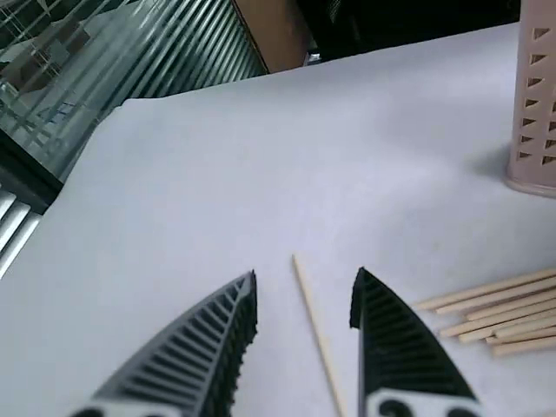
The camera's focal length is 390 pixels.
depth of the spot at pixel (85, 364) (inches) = 14
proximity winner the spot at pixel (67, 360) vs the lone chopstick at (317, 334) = lone chopstick at (317, 334)
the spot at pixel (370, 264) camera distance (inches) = 12
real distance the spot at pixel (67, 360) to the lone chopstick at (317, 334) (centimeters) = 24
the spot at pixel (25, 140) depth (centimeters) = 58
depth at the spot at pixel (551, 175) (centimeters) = 28
